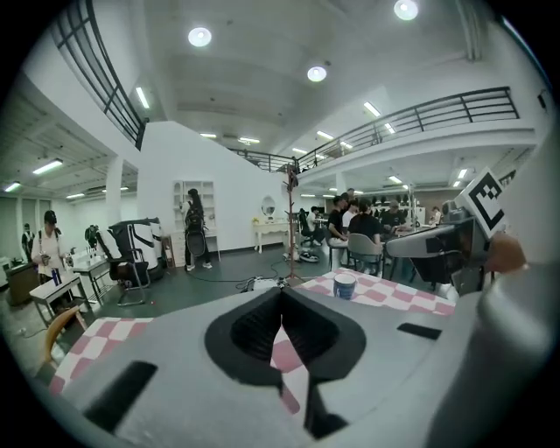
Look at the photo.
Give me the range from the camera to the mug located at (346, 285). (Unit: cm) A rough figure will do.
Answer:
It's roughly 39cm from the lens.
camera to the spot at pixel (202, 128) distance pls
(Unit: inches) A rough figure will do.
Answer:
The depth is 225in.
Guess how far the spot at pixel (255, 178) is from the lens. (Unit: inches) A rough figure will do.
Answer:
146in, roughly.
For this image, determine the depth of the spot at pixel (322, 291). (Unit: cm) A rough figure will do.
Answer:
Its depth is about 50cm.
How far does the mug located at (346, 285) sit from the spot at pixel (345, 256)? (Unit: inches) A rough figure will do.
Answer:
Straight line: 98in.
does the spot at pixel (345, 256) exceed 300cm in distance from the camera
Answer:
no
